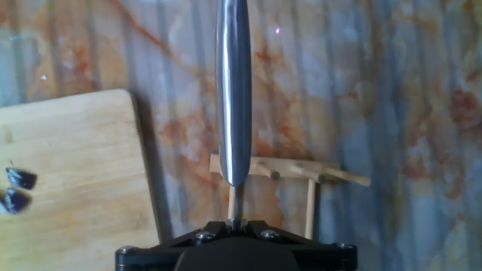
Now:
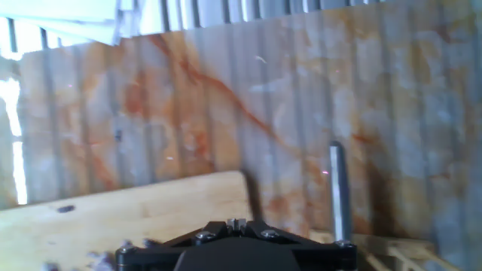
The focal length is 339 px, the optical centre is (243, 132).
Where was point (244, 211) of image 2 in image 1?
[131, 134]
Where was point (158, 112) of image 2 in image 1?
[29, 23]
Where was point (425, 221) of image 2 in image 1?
[333, 145]
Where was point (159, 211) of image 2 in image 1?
[27, 135]
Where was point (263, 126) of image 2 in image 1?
[156, 41]
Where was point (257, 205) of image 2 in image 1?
[148, 130]
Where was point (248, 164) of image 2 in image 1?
[137, 84]
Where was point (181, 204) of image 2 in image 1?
[55, 126]
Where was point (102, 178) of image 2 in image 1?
out of view
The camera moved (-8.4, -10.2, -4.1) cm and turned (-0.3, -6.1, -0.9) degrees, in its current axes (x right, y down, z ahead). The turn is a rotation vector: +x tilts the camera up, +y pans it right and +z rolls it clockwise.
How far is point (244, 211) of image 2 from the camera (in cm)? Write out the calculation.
Same point in image 1: (131, 134)
Lens distortion: small
Corrected for the turn = (131, 134) rotated by (0.3, 6.1, 0.9) degrees = (170, 131)
Shift in y = 131 − 211 = -80 px
Pixels from centre = 131 − 132 = -1 px
Depth = (focal length × move down − pixels from centre × move ahead) ÷ shift = (339 × (-10.2) − (-1) × (-4.1)) ÷ (-80) = (-3457.8 − 4.1) ÷ (-80) = -3461.9 ÷ (-80) = 43.3 cm
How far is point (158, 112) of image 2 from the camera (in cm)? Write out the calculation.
Same point in image 1: (29, 23)
Lens distortion: small
Corrected for the turn = (29, 23) rotated by (0.3, 6.1, 0.9) degrees = (78, 25)
Shift in y = 25 − 112 = -87 px
Pixels from centre = 25 − 132 = -107 px
Depth = (focal length × move down − pixels from centre × move ahead) ÷ shift = (339 × (-10.2) − (-107) × (-4.1)) ÷ (-87) = (-3457.8 − 438.7) ÷ (-87) = -3896.5 ÷ (-87) = 44.8 cm
